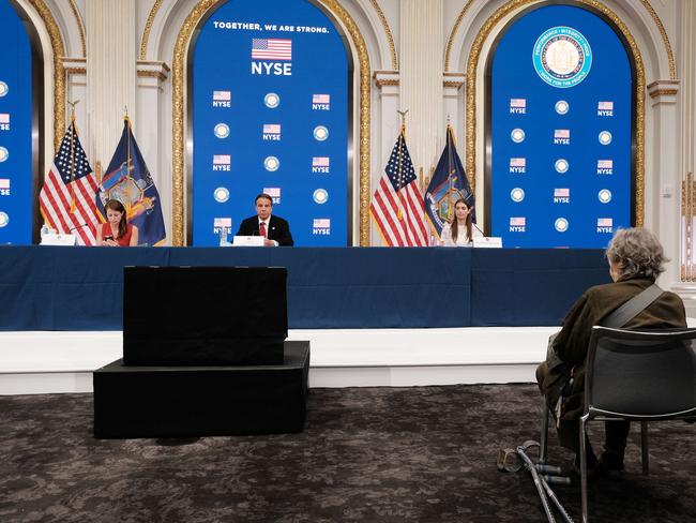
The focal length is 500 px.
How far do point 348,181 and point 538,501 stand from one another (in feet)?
18.5

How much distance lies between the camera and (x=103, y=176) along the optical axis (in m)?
6.44

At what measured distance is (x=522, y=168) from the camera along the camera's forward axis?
7375 millimetres

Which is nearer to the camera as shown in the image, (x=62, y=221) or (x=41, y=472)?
(x=41, y=472)

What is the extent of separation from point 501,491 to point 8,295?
3.67m

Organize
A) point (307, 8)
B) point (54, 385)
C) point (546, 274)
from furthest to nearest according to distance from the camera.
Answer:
point (307, 8) → point (546, 274) → point (54, 385)

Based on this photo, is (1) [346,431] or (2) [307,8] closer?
(1) [346,431]

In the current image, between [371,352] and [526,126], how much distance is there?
4980mm

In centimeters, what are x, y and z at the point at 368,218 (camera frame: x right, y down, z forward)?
(30, -61, 711)

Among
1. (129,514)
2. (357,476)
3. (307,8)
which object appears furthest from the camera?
(307,8)

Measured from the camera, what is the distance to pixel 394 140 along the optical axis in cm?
707

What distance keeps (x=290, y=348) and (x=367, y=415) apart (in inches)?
25.2

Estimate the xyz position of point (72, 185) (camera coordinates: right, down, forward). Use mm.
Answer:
(-3293, -902, 6008)

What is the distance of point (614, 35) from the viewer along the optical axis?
7469 millimetres

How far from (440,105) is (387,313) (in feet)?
13.4

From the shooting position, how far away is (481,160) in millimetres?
7285

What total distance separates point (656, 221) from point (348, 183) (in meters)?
4.62

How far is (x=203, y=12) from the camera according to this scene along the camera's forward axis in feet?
22.7

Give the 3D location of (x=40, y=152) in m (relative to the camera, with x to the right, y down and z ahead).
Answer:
(-4.05, -1.43, 6.62)

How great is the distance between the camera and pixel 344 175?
23.5 ft

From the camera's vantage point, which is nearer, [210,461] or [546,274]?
[210,461]

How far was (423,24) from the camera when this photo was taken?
23.3ft

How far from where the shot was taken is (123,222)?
16.7 feet
